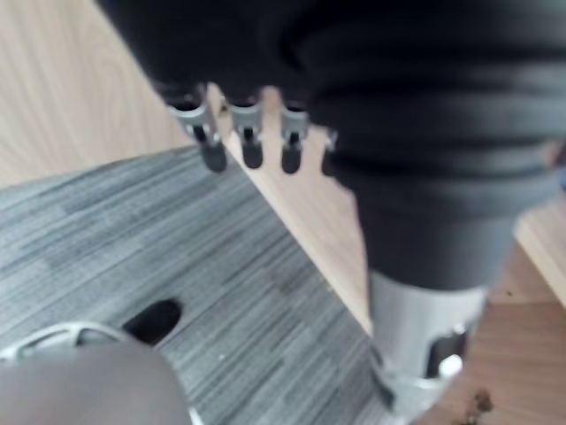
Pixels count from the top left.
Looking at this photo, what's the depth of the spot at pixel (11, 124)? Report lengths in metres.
approximately 0.33 metres
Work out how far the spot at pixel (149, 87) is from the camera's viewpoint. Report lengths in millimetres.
approximately 386 millimetres
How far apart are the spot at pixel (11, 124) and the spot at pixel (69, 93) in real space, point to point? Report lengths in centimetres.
approximately 9 centimetres
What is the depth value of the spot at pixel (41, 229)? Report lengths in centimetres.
approximately 50 centimetres
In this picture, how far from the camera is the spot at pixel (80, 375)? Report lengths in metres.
approximately 0.19 metres
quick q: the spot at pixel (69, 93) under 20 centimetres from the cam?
no
